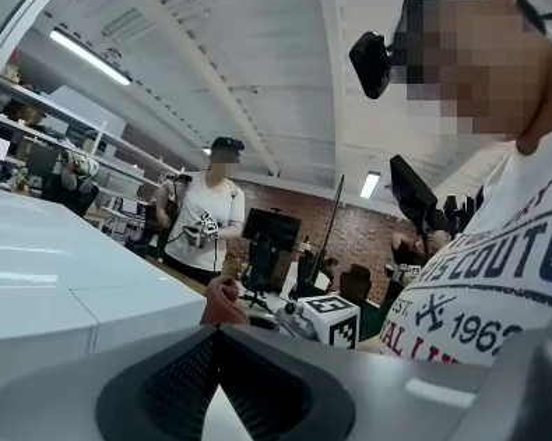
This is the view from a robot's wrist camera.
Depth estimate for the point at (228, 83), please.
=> around 260cm
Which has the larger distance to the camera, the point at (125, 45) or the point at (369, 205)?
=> the point at (369, 205)
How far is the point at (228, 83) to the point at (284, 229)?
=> around 314cm
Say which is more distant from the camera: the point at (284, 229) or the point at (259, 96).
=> the point at (284, 229)
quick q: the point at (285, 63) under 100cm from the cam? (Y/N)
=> N
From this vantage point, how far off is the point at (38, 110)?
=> around 146cm
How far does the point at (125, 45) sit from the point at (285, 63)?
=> around 205cm
